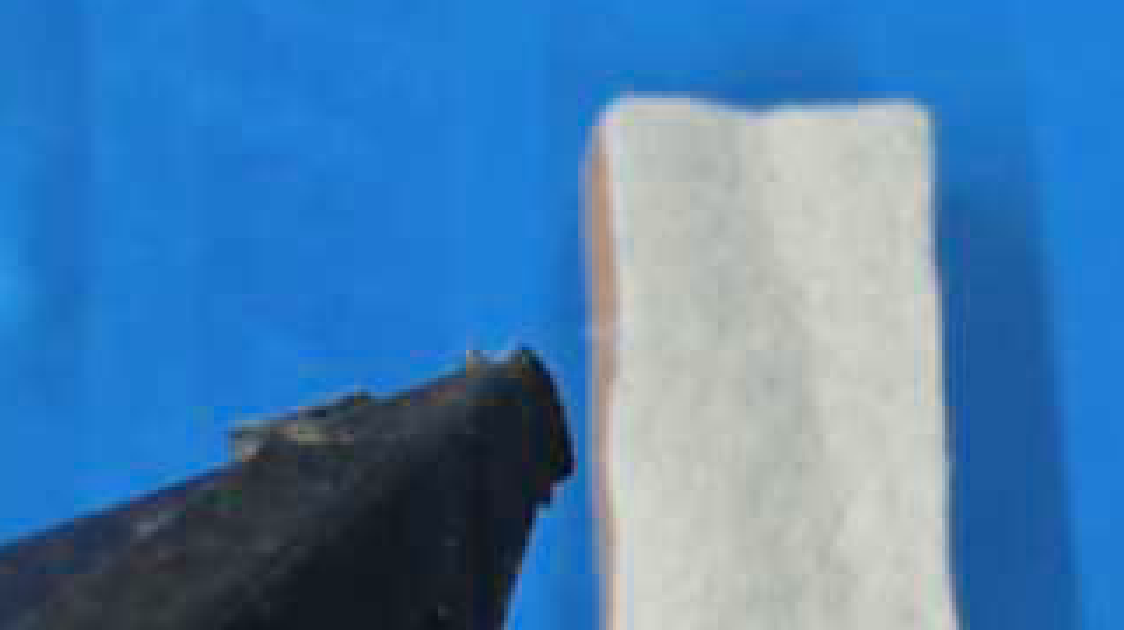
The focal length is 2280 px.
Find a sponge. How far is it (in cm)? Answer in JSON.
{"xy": [761, 243], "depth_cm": 37.8}
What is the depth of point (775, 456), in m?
0.365
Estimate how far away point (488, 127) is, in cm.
40.5
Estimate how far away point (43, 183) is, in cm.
39.0
